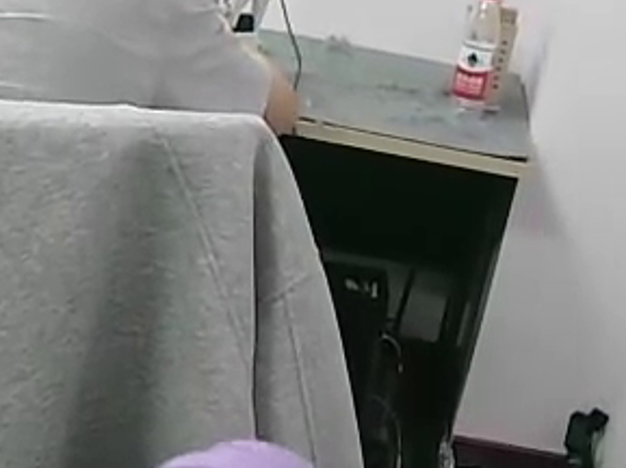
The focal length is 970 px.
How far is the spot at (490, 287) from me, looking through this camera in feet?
5.6 ft
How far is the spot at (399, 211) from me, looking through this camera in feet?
5.6 ft
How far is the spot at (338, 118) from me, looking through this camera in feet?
5.1 ft
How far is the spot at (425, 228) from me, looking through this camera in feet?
5.7 ft
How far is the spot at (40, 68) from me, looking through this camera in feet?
2.4 ft
